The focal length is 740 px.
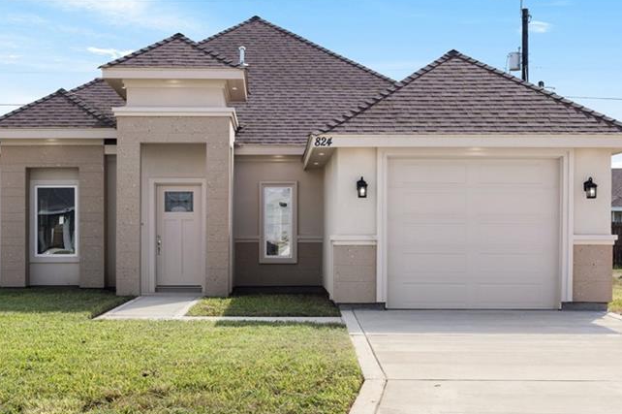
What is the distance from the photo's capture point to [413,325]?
11.3 meters

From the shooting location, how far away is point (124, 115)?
14281mm

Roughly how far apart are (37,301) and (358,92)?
9.97 meters

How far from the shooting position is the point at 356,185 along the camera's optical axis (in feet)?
42.4

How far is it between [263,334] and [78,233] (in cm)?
807

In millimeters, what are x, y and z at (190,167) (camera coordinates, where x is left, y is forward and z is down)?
(2566, 15636, -844)

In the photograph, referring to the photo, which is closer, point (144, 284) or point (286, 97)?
point (144, 284)

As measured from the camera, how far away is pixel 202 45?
20531 millimetres

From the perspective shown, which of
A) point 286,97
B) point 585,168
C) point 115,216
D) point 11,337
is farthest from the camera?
point 286,97

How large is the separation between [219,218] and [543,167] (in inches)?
239

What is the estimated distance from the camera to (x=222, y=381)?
274 inches

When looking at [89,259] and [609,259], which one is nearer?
[609,259]

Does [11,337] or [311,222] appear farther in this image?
[311,222]

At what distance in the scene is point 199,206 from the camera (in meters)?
15.8

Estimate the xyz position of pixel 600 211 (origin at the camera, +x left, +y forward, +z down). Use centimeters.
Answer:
(-494, 1299, 8)

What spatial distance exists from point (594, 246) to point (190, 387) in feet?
28.5

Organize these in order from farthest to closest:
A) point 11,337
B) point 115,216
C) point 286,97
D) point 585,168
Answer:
point 286,97 > point 115,216 > point 585,168 > point 11,337

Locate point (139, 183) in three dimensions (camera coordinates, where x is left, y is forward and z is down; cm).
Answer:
(340, 1448, -46)

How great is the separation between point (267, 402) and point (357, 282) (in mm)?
6740

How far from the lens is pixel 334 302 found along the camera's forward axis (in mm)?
13414

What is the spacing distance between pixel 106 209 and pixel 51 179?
4.71 feet

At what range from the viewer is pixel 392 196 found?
13.0 metres

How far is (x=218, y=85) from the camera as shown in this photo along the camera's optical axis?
1448cm
